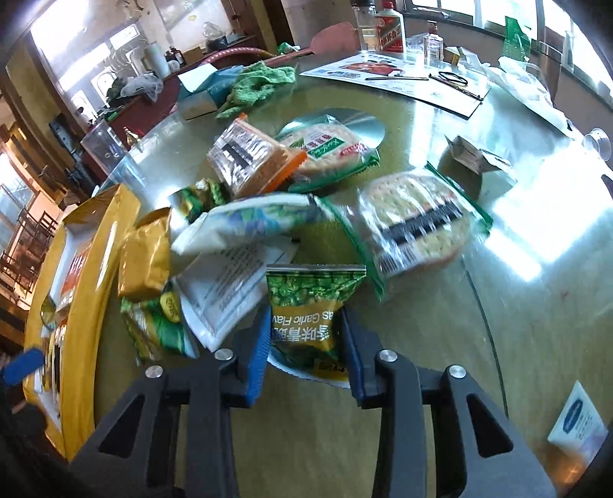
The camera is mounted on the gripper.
Tell me the distance between the camera and the surface at (390, 426). Answer: approximately 4.6 cm
Give me the depth of the green cloth at (257, 86). Answer: approximately 31.5 cm
What's the distance from my viewpoint to the green pea bag at (306, 302)? Answer: approximately 11.1 cm
What's the camera's distance to the gold pouch at (147, 254)? Answer: approximately 14.6 cm
i need the depth for the surface at (467, 155) Answer: approximately 15.7 cm
